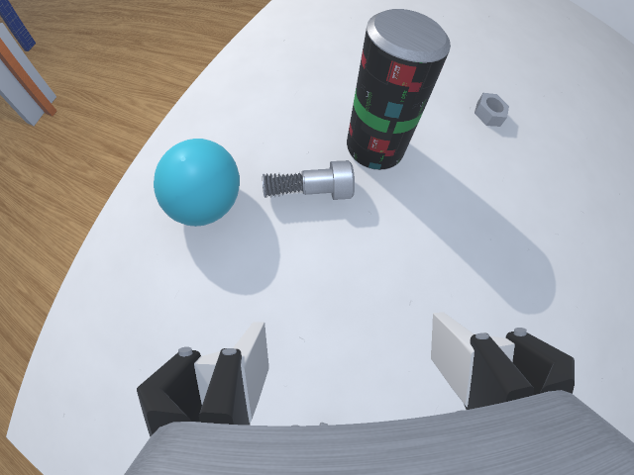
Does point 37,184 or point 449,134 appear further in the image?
point 37,184

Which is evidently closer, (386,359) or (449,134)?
(386,359)

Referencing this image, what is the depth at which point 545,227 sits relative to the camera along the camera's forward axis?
283mm

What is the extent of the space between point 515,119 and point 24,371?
163.5cm

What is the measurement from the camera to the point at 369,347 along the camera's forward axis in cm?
24.7

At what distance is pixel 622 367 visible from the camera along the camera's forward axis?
0.236m

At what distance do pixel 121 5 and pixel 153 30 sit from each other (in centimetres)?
52.6

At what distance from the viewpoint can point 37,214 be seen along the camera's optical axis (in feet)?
3.803

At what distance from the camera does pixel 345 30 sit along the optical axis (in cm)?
36.1

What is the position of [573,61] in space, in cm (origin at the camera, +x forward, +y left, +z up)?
(37.8, -38.7, 26.8)

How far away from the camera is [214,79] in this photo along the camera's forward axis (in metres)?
0.329

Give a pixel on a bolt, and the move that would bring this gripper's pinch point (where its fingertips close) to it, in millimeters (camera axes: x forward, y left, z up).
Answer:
[314, 181], offset (123, 16, 87)

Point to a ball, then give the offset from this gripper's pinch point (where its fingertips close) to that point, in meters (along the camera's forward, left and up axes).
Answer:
(196,182), offset (0.080, 0.094, 0.081)

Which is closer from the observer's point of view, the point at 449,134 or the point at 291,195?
the point at 291,195

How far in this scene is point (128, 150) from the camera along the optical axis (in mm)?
1260

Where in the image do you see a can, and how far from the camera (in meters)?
(393, 84), 0.194 meters

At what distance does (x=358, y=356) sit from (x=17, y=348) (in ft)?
4.821

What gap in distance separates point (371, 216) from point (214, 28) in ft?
5.691

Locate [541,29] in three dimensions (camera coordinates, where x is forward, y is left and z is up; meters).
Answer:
(0.399, -0.354, 0.332)

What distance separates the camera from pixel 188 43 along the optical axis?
148.1cm

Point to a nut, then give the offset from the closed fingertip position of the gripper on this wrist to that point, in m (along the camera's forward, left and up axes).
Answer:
(489,115), offset (0.166, -0.160, 0.168)
